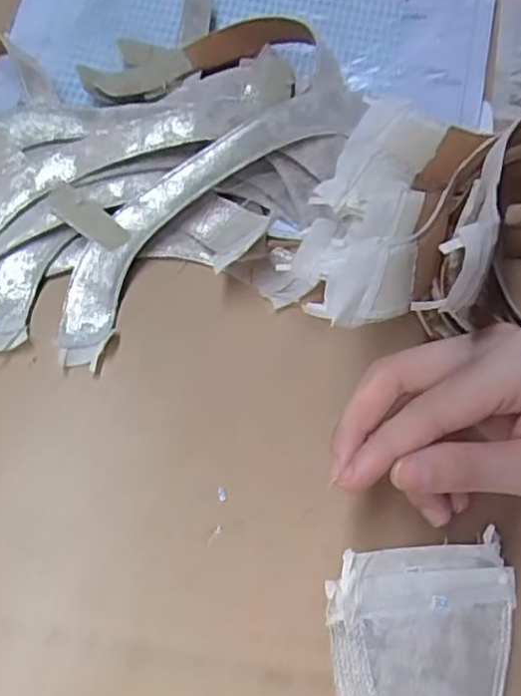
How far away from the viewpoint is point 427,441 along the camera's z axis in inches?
9.69

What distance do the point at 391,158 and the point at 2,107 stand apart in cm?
22.6

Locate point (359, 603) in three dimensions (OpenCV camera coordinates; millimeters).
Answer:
(38, 98, 244)

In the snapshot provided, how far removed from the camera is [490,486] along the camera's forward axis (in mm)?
244

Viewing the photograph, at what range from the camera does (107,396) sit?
1.065ft

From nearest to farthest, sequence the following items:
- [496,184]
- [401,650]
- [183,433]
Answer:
[401,650] → [496,184] → [183,433]

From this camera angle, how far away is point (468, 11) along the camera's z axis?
1.482ft

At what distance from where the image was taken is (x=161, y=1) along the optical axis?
1.515ft

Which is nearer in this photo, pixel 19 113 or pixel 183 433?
pixel 183 433

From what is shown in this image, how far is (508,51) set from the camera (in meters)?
0.453

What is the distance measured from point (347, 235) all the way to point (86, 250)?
0.137 metres

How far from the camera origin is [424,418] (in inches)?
9.67

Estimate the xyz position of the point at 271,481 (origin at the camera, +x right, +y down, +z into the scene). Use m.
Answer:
(0.005, 0.066, 0.314)

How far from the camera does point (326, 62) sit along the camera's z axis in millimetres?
386

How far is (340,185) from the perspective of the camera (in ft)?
1.018

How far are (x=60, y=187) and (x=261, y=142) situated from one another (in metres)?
0.109

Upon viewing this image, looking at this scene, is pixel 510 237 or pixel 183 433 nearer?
pixel 183 433

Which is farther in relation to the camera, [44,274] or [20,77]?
[20,77]

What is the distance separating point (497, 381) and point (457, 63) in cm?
26.5

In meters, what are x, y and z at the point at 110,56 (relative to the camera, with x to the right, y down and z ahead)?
(-0.097, -0.180, 0.430)

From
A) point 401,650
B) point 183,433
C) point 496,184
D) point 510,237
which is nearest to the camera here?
point 401,650

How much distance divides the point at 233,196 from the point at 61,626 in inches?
9.46

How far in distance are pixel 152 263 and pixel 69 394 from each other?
88 millimetres
